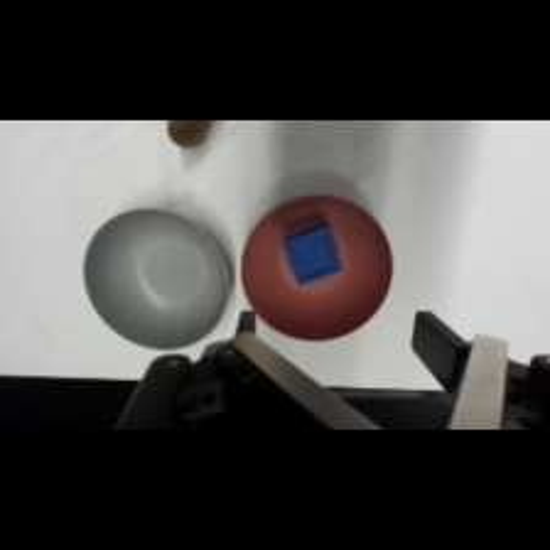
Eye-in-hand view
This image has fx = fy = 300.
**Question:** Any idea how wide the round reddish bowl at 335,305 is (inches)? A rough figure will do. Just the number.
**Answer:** 7

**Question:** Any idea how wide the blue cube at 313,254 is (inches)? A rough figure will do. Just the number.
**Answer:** 2

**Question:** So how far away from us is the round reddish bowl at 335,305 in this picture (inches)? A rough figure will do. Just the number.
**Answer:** 16

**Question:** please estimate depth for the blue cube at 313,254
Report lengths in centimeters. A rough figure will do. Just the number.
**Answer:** 35

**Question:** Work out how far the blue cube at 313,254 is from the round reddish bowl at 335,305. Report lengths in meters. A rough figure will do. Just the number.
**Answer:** 0.09

